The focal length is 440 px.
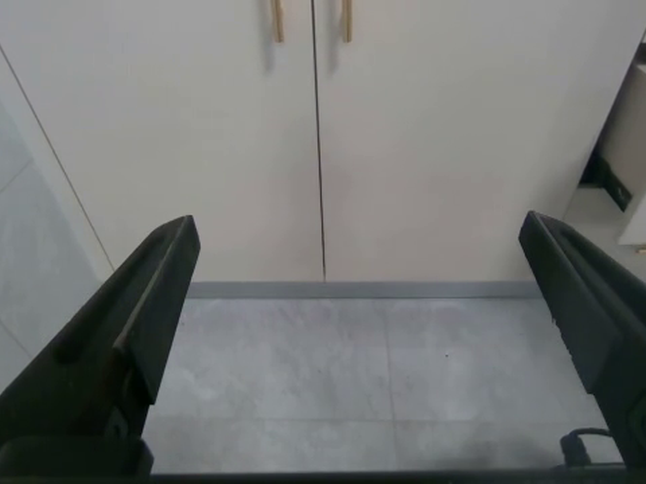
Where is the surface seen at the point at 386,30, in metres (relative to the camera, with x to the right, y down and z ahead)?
(0.078, -0.262, 0.536)

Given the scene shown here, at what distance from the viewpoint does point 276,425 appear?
76.8 centimetres

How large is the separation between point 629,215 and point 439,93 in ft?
1.014

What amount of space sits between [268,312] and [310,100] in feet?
1.713

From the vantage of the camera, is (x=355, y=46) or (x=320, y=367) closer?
(x=355, y=46)

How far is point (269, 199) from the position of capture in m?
0.727

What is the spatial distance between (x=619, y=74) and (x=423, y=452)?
639 millimetres

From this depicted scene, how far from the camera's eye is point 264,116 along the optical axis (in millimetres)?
622

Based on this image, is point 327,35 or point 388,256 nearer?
point 327,35

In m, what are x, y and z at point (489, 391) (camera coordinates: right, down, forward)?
(0.309, 0.279, 0.798)

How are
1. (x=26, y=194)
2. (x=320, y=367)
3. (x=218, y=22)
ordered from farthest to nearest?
(x=320, y=367)
(x=26, y=194)
(x=218, y=22)

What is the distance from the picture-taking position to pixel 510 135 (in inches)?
24.90

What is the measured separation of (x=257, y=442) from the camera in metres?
0.744

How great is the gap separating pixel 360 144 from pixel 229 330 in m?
0.509

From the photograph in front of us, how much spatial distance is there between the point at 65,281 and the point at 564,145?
84.8cm

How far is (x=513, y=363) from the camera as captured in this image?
84.1 centimetres

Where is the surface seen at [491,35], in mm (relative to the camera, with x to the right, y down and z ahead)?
(210, -257, 537)

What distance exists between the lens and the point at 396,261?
823 mm

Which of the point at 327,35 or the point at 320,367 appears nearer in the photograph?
the point at 327,35

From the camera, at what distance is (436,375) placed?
83.0 centimetres

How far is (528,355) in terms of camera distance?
85.2 cm

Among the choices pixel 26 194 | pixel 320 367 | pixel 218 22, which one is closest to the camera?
pixel 218 22

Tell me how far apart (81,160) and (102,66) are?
6.75 inches
